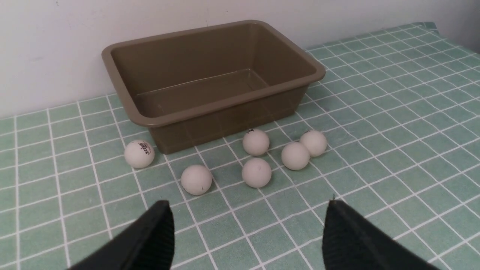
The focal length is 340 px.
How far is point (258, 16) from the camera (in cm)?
66.3
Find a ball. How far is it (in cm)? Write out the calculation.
Location: (139, 153)
Edges: (124, 154), (154, 154)
Span in pixels = 154 - 124 = 30 px
Actual span ~ 4.0 cm
Depth = focal length * actual span / span in pixels = 340 * 4.0 / 30 = 45.3 cm
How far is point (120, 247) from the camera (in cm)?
8.4
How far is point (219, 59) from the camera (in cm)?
65.4
